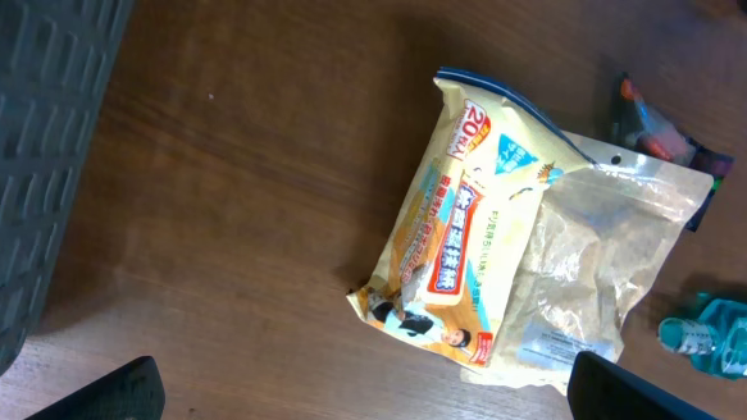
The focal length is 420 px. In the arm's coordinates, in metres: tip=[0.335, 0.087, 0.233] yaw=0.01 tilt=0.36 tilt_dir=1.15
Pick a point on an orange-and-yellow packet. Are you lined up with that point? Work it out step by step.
Orange-and-yellow packet: at (500, 153)
Going straight down, the gripper lands at: (321, 232)
Offset right in the image ≈ 0.124 m
Offset up in the image ≈ 0.063 m
Image right, in the arm's axes = (cos(yaw), sin(yaw)) = (cos(0.01), sin(0.01)) = (1.000, 0.010)
Image up, in the arm's axes = (-sin(yaw), cos(yaw)) = (-0.010, 1.000)
Move = offset right · image right + offset up · image up = 0.124 · (1.000, 0.010) + 0.063 · (-0.010, 1.000) = (0.123, 0.064) m
Target = tip + move = (0.335, 0.087) + (0.123, 0.064) = (0.458, 0.151) m
Length of the move = √(0.123² + 0.064²) = 0.139 m
Lined up (within 0.02 m)? 0.139 ≥ 0.02, so no
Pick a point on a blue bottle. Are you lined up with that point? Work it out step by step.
Blue bottle: at (728, 339)
Going straight down, the gripper lands at: (321, 232)
Offset right in the image ≈ 0.358 m
Offset up in the image ≈ -0.097 m
Image right, in the arm's axes = (cos(yaw), sin(yaw)) = (cos(0.01), sin(0.01)) = (1.000, 0.010)
Image up, in the arm's axes = (-sin(yaw), cos(yaw)) = (-0.010, 1.000)
Move = offset right · image right + offset up · image up = 0.358 · (1.000, 0.010) + (-0.097) · (-0.010, 1.000) = (0.359, -0.093) m
Target = tip + move = (0.335, 0.087) + (0.359, -0.093) = (0.694, -0.006) m
Length of the move = √(0.359² + (-0.093)²) = 0.371 m
Lined up (within 0.02 m)? 0.371 ≥ 0.02, so no
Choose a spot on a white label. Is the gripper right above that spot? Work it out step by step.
White label: at (549, 350)
Going straight down, the gripper lands at: (321, 232)
Offset right in the image ≈ 0.190 m
Offset up in the image ≈ -0.099 m
Image right, in the arm's axes = (cos(yaw), sin(yaw)) = (cos(0.01), sin(0.01)) = (1.000, 0.010)
Image up, in the arm's axes = (-sin(yaw), cos(yaw)) = (-0.010, 1.000)
Move = offset right · image right + offset up · image up = 0.190 · (1.000, 0.010) + (-0.099) · (-0.010, 1.000) = (0.191, -0.097) m
Target = tip + move = (0.335, 0.087) + (0.191, -0.097) = (0.526, -0.010) m
Length of the move = √(0.191² + (-0.097)²) = 0.214 m
Lined up (within 0.02 m)? 0.214 ≥ 0.02, so no
